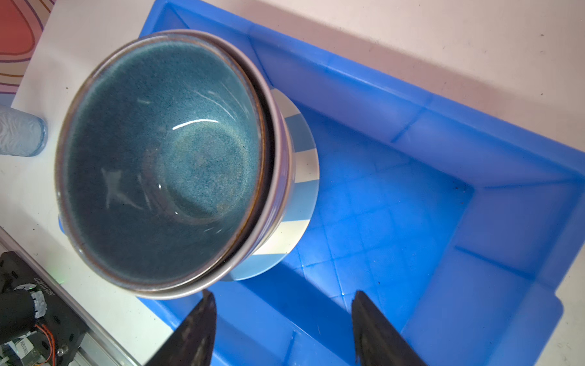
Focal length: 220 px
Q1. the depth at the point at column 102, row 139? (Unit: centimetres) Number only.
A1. 15.0

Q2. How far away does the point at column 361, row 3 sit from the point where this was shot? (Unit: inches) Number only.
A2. 10.3

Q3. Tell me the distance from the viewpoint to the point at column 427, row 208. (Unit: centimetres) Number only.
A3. 23.0

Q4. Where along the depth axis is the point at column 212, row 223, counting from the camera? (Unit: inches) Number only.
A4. 6.8

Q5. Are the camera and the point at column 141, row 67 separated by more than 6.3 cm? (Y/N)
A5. Y

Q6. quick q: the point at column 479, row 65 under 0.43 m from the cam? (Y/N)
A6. Y

